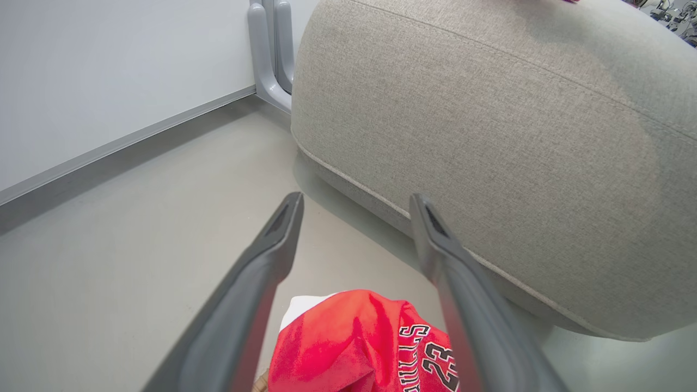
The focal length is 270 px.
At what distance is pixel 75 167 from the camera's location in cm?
38.4

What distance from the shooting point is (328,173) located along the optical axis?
0.394 metres

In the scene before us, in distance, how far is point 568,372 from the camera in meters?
0.307

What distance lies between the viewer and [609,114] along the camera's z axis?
0.210 meters

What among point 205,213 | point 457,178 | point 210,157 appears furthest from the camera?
point 210,157

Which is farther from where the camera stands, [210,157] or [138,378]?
[210,157]

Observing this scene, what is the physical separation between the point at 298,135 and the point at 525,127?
0.281m

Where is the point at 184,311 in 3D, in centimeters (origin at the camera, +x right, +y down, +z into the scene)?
(-18.1, 13.6, 29.6)

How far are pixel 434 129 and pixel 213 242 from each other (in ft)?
1.024

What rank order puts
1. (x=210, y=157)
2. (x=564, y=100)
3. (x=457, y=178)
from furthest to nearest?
(x=210, y=157) → (x=457, y=178) → (x=564, y=100)

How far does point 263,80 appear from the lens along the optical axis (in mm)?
569

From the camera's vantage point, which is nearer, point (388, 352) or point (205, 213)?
point (388, 352)

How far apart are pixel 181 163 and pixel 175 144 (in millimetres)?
52

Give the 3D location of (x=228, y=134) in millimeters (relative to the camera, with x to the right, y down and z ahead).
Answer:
(-231, -106, 523)

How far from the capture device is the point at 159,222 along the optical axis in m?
0.364

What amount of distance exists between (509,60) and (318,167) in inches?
10.40

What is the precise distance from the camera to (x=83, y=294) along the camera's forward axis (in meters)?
0.283

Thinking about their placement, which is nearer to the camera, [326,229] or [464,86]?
[464,86]

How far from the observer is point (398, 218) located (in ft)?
1.164

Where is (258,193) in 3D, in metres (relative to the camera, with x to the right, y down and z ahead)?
(-0.142, 0.007, 0.437)

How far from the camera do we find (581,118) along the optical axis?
216 millimetres

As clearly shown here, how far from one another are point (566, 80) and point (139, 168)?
0.555 m

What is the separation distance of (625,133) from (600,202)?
5.9cm
